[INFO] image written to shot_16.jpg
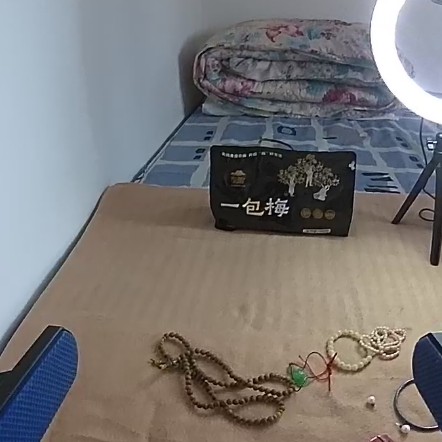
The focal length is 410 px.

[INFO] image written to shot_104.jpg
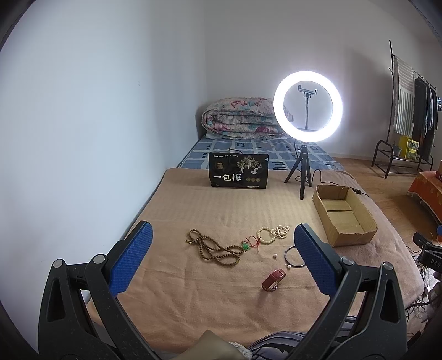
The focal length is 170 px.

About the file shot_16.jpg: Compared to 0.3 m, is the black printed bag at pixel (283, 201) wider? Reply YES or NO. NO
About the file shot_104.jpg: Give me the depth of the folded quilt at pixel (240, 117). Maybe 1.299 m.
